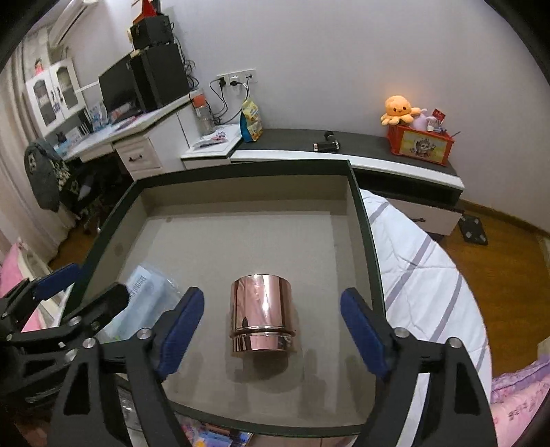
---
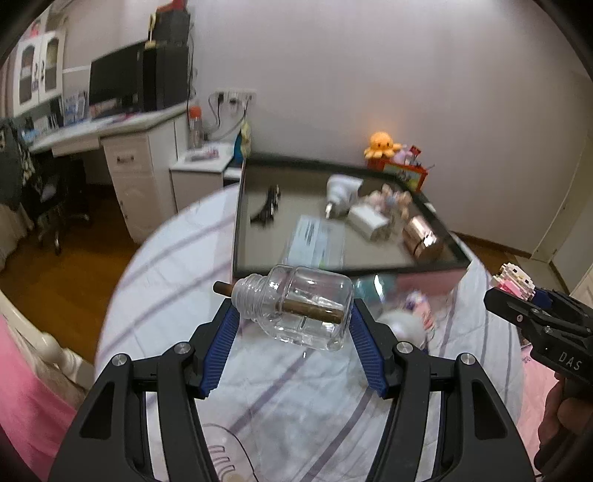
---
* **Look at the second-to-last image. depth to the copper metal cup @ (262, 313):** 128 mm
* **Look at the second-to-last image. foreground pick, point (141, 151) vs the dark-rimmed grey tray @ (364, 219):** the dark-rimmed grey tray @ (364, 219)
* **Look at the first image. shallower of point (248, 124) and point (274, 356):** point (274, 356)
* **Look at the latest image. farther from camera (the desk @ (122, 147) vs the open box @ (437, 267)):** the desk
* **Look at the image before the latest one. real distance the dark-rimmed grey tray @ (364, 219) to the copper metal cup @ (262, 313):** 104 mm
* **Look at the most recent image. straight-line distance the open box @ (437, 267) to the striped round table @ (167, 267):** 299 mm
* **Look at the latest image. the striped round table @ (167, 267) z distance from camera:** 229 mm
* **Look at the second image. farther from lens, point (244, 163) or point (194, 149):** point (194, 149)
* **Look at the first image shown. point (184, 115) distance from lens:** 983 mm
